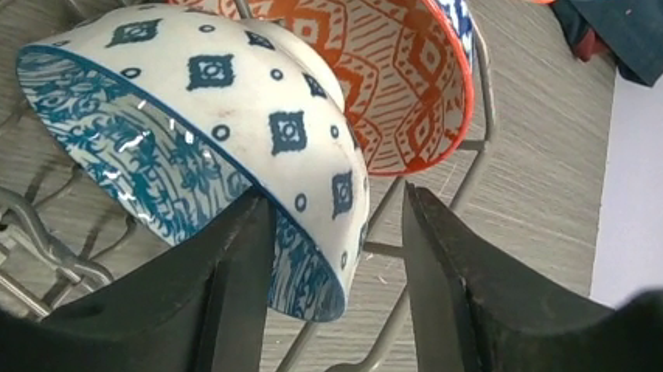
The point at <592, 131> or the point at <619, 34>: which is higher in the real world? Of the point at <592, 131> and the point at <619, 34>, the point at <619, 34> is higher.
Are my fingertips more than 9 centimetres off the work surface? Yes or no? yes
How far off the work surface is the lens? The lens's height over the work surface is 22.7 centimetres.
